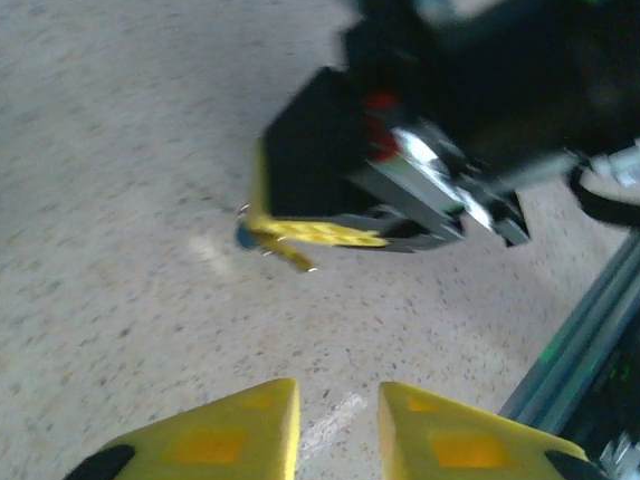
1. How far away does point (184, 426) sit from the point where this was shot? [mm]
70 millimeters
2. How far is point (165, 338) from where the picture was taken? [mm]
212 millimeters
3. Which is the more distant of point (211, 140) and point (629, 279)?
Point (629, 279)
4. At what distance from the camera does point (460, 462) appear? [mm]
69 millimeters
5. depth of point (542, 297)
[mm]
333 millimeters
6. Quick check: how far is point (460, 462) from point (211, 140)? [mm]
211 millimeters
